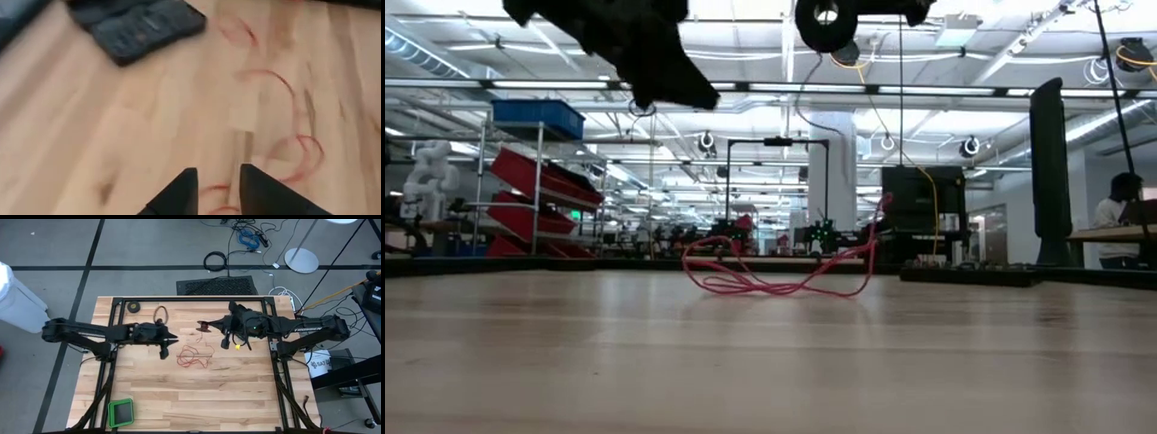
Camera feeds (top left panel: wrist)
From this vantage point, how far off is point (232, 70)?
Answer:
Looks like 42 centimetres.
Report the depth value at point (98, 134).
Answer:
I'd say 34 centimetres.
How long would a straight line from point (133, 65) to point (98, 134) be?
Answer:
My estimate is 12 centimetres.
